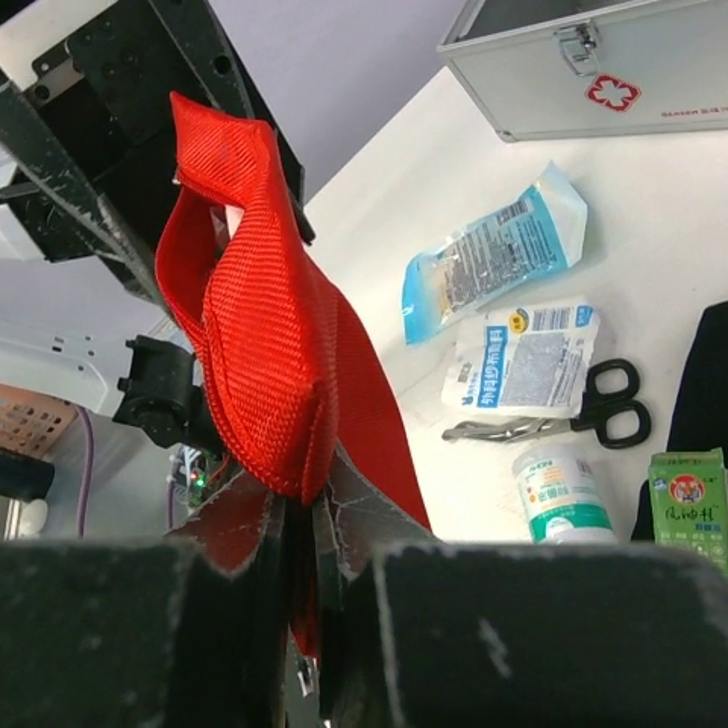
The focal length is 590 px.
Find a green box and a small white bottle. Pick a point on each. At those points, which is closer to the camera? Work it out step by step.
Green box: pixel (692, 510), depth ≈ 29.3 cm
Small white bottle: pixel (560, 493), depth ≈ 33.9 cm
Depths: 29.3 < 33.9
Closer to the camera: green box
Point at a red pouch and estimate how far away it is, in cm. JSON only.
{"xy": [264, 349], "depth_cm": 9.9}
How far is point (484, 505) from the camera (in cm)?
41.5
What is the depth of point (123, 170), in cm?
24.6
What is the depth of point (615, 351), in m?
0.398
